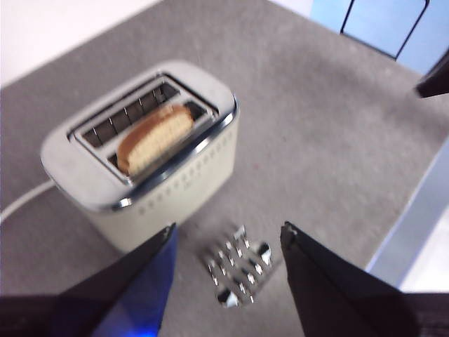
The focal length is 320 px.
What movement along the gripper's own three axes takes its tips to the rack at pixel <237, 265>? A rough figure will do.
right by 1 cm, then down by 25 cm, then forward by 31 cm
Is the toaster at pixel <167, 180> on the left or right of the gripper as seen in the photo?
left
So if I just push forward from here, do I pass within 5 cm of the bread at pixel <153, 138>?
no
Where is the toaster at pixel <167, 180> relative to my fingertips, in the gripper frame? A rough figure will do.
left by 8 cm, then down by 8 cm, then forward by 24 cm
